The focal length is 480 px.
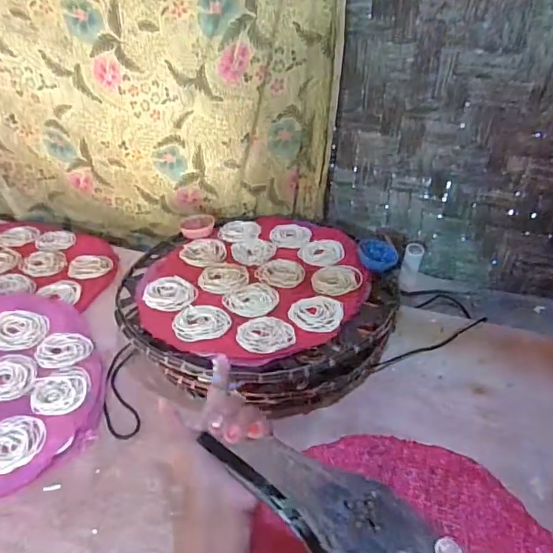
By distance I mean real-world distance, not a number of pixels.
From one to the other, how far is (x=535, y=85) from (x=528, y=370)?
41.8cm

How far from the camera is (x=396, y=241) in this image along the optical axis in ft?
3.121

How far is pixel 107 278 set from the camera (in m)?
0.854

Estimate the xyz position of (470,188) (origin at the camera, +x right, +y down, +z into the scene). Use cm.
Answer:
(34.3, -15.6, 85.4)

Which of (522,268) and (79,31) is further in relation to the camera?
(522,268)

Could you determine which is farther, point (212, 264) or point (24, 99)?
point (24, 99)

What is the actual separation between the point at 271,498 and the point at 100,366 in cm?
38.0

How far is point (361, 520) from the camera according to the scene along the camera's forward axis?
352 mm

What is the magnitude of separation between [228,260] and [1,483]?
0.423 meters

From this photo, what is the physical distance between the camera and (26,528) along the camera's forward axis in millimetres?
513

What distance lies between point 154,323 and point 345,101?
492mm

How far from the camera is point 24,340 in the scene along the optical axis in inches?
28.40

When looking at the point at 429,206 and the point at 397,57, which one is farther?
the point at 429,206

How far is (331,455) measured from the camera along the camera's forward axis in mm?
571

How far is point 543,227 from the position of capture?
2.773 ft

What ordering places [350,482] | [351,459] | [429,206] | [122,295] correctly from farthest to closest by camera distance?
[429,206] > [122,295] > [351,459] > [350,482]

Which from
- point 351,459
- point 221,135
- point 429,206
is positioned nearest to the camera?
point 351,459

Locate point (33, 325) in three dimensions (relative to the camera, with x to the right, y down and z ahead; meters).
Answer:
(-0.373, 0.076, 0.742)

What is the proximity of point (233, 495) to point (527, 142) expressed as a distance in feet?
2.287

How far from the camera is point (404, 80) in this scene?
30.53 inches

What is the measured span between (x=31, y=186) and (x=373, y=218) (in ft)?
2.351

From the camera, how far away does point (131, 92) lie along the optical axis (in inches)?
31.49

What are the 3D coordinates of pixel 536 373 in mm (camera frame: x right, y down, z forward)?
(353, 131, 655)
